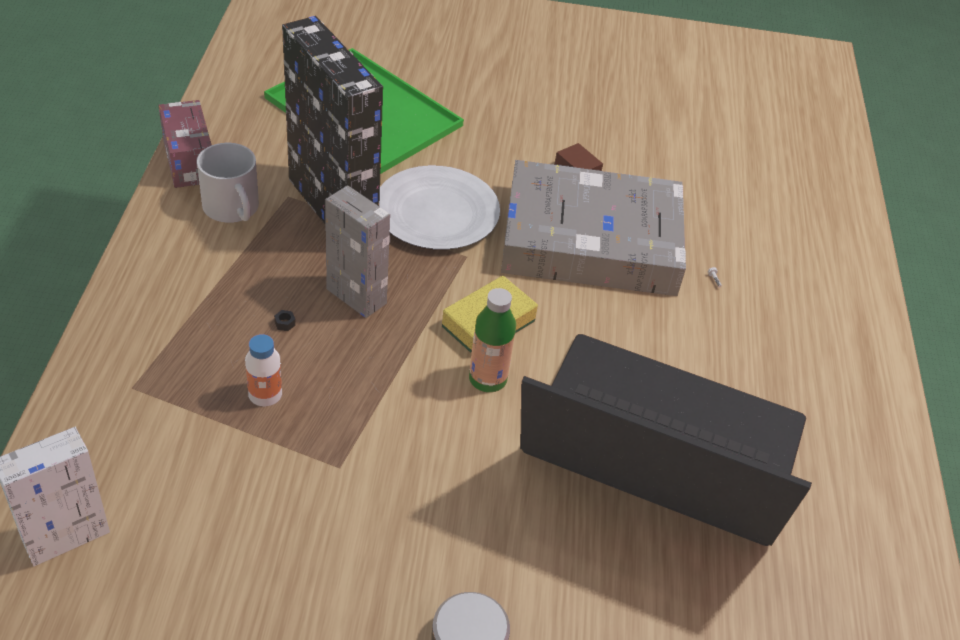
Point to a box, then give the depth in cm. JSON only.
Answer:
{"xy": [330, 116], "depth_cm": 154.1}

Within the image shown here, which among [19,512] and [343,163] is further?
[343,163]

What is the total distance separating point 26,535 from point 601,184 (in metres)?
0.956

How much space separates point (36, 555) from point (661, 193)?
39.93 inches

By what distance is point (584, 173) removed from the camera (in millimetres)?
1756

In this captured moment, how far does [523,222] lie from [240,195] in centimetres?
41.1

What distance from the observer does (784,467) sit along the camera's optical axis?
1455 millimetres

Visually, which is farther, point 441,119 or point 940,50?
point 940,50

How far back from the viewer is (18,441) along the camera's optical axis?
1.393 meters

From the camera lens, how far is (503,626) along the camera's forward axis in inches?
48.85

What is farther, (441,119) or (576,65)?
(576,65)

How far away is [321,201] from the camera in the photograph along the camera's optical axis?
168.5cm

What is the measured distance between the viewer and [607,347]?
5.155 feet

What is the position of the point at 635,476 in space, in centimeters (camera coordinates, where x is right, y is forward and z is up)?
(18.7, 136.4, -18.8)

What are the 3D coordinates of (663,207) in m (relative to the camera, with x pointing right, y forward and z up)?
(0.277, 1.717, 0.170)

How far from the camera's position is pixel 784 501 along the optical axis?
1.250m

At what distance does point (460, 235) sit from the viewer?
1.705 metres

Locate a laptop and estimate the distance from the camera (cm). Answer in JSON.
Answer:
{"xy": [663, 452], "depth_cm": 127.1}

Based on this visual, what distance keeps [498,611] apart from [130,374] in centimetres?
58.4
